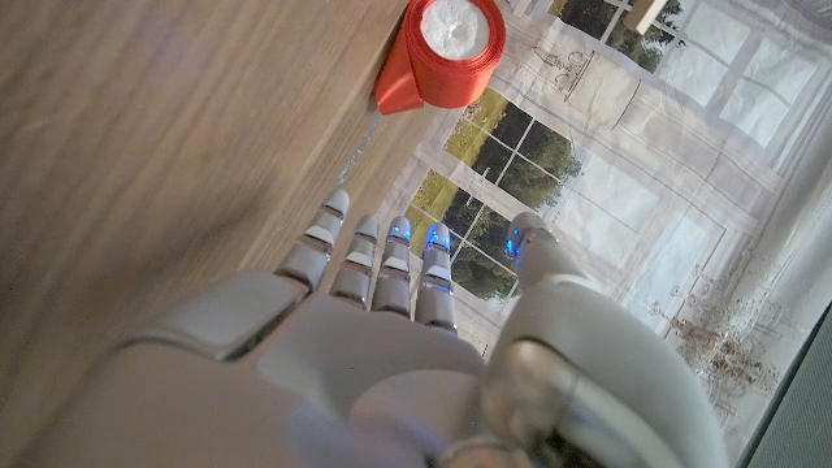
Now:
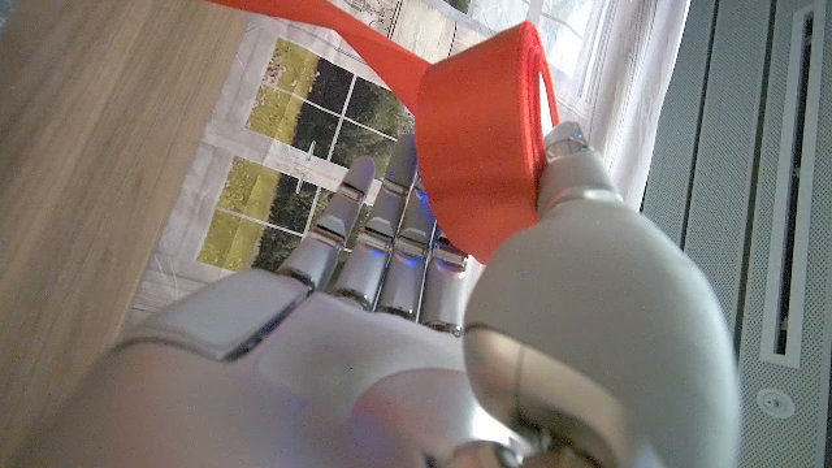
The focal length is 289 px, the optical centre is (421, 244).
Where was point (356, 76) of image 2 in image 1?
[535, 120]
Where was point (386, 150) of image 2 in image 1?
[546, 185]
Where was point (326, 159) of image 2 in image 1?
[495, 183]
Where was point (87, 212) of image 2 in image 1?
[364, 196]
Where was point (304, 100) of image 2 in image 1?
[489, 135]
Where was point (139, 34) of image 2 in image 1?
hidden
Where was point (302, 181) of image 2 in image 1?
[473, 197]
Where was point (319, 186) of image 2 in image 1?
[484, 204]
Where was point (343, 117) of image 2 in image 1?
[516, 152]
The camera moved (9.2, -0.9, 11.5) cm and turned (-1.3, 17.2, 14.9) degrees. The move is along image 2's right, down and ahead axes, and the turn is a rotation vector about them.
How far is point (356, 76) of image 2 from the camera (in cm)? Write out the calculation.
Match in image 1: (535, 120)
Lens distortion: small, but non-square pixels can throw off triangulation
Depth ≈ 49.2 cm
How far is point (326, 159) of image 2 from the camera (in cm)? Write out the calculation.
Match in image 1: (495, 183)
Lens distortion: small
Corrected for the turn = (495, 183) rotated by (1.3, -17.2, -14.9) degrees = (389, 172)
Disparity in x = 389 − 326 = 63 px
Pixels from centre = 389 − 421 = -32 px
Depth = (focal length × move right − pixels from centre × move ahead) / disparity = (289 × 9.2 − (-32) × 11.5) / 63 = (2658.8 − (-368)) / 63 = 3026.8 / 63 = 48.0 cm
